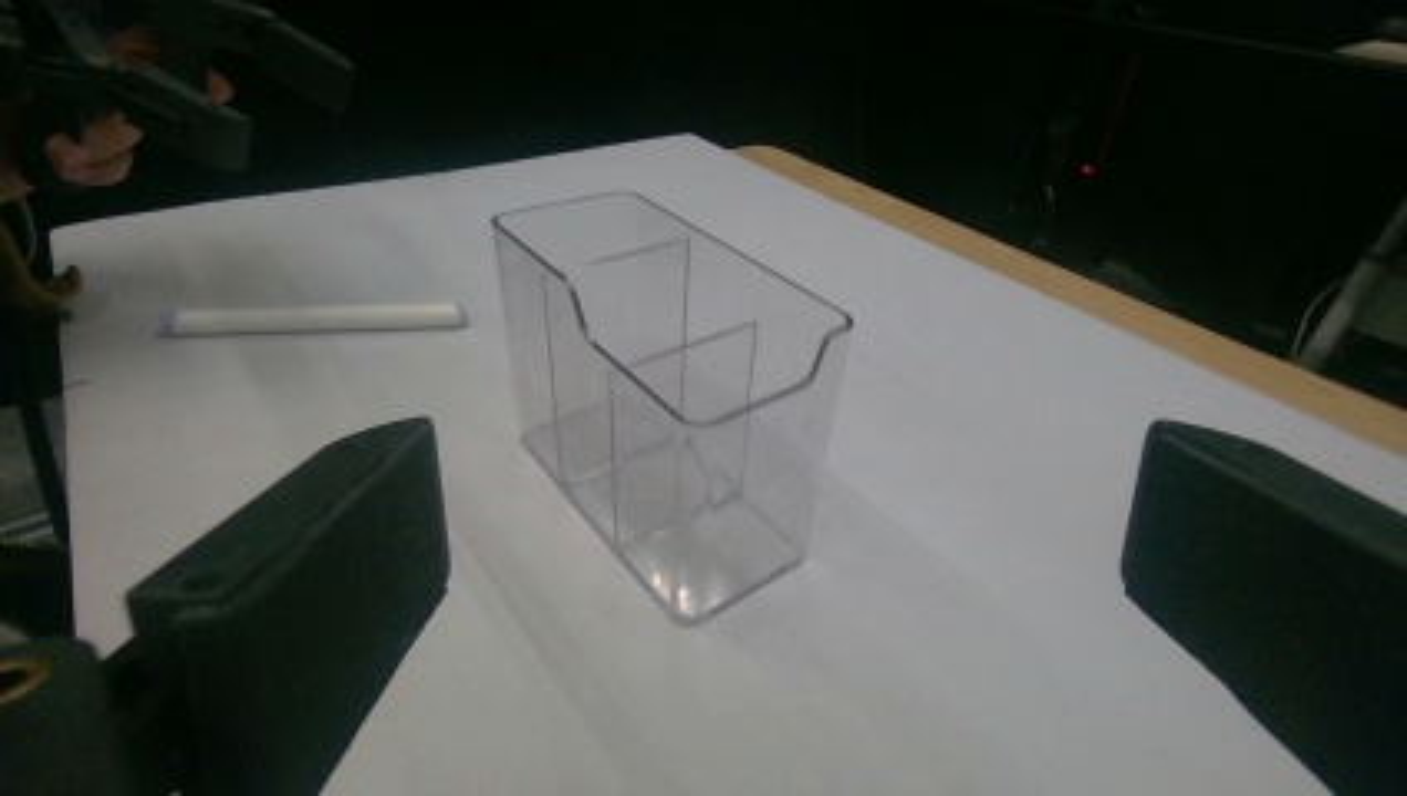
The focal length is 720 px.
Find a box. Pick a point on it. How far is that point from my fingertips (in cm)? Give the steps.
Where the fingertips would meet: at (759, 439), depth ≈ 11.2 cm
Box: at (622, 280), depth ≈ 26.3 cm
Forward = object depth - fingertip depth = 26.3 - 11.2 = 15.1 cm
Right of the fingertips ≈ -3.8 cm
Down from the fingertips ≈ -4.9 cm
Straight-line distance = √(forward² + right² + down²) = √(15.1² + (-3.8)² + (-4.9)²) = 16.3 cm
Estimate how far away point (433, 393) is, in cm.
34.1
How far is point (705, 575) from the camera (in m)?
0.234
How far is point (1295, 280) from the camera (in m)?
1.489
